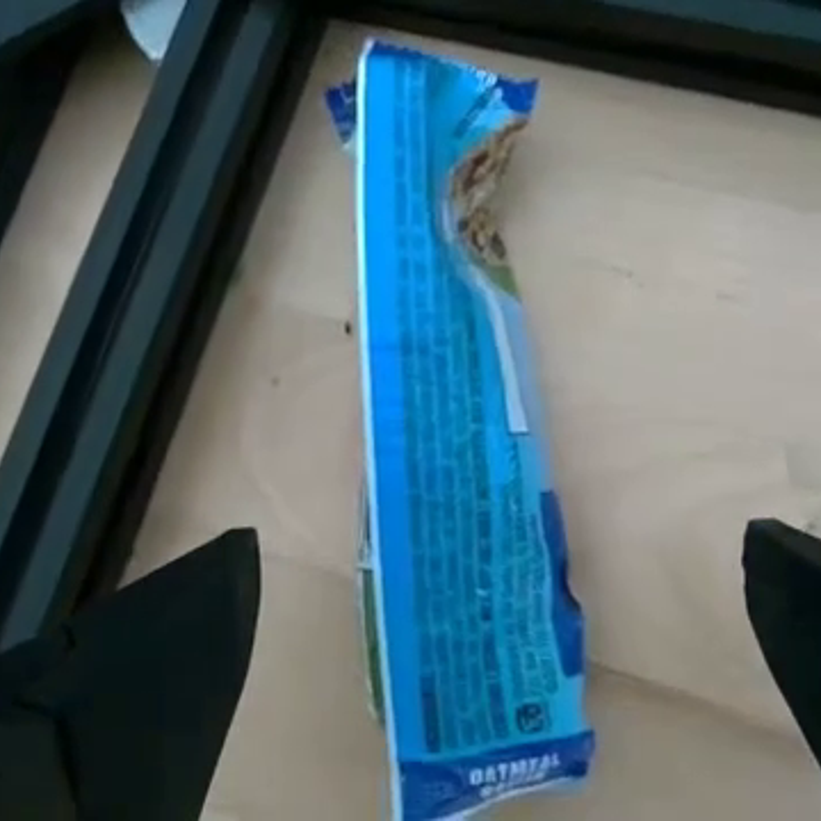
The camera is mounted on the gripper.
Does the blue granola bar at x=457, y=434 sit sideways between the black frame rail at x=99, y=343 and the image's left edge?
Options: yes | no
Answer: no
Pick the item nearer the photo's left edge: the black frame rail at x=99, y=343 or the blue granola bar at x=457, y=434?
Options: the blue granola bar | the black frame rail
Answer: the black frame rail
